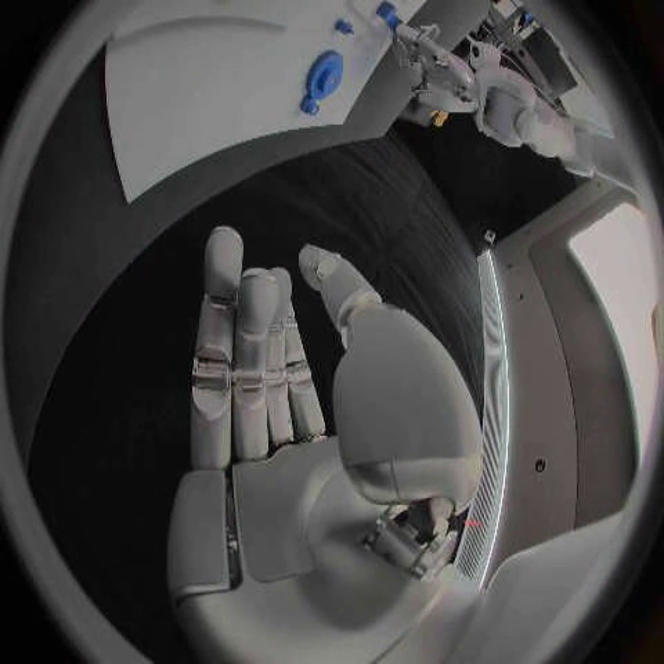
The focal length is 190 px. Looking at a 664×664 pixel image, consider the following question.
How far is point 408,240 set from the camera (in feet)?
3.81

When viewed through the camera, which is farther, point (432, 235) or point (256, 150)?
point (432, 235)

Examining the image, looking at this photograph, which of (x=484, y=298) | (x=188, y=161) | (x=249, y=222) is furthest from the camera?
(x=484, y=298)

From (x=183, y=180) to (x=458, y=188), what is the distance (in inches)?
113.45

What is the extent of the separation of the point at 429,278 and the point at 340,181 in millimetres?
793

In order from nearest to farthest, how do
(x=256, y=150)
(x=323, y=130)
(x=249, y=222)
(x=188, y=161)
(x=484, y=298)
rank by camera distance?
(x=188, y=161) < (x=256, y=150) < (x=323, y=130) < (x=249, y=222) < (x=484, y=298)

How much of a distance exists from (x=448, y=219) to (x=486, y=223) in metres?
0.75

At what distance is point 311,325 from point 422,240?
114.7 centimetres

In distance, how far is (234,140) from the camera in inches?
6.01

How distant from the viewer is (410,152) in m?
1.75

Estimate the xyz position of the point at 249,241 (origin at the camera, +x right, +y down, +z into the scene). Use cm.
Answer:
(-27.8, -25.9, 61.2)

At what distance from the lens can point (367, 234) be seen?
3.108 ft

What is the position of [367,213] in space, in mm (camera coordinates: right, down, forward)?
(235, -545, 991)

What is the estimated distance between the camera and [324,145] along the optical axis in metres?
0.34

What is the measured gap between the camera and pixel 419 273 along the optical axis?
1.14 metres

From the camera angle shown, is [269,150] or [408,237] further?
[408,237]

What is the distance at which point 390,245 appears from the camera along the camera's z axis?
103.3 cm

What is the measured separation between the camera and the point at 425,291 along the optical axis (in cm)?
112.1

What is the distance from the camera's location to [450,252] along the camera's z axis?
5.064 feet

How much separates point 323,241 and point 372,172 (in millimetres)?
792

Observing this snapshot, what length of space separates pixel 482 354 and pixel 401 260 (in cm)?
129.3

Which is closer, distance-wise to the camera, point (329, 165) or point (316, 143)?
point (316, 143)

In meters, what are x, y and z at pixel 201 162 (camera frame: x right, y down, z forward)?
(-0.137, -0.147, 0.145)
